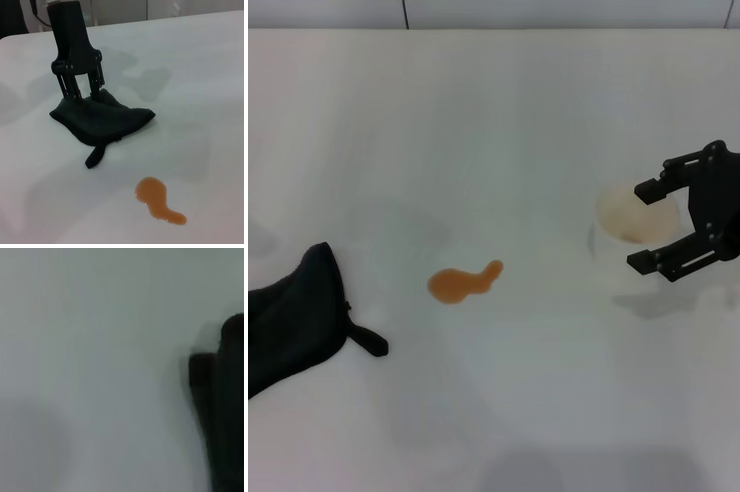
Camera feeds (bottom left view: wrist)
depth of point (63, 258) = 8.4 in
point (211, 271) depth (from camera) = 8.8 in
point (28, 309) → point (171, 345) length = 1.6 in
point (240, 473) depth (from camera) = 8.1 in
point (28, 309) depth value = 8.2 in
